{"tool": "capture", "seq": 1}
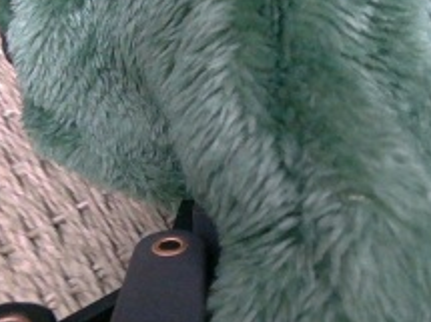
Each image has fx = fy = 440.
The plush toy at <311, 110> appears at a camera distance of 65 millimetres.
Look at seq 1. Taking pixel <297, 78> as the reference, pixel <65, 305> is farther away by 103 millimetres.
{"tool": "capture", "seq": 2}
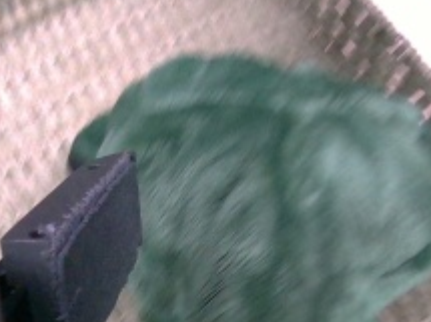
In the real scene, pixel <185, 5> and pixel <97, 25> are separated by 55 millimetres, point to point.
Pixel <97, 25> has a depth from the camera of 274 millimetres.
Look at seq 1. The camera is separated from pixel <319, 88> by 65 millimetres.
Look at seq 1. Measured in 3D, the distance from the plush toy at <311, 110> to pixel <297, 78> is 6 millimetres.
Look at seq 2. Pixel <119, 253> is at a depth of 91 millimetres.
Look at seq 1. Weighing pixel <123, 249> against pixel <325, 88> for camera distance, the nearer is pixel <325, 88>.
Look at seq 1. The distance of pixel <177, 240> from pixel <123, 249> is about 94 millimetres.
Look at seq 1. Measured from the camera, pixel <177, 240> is 82 millimetres away.
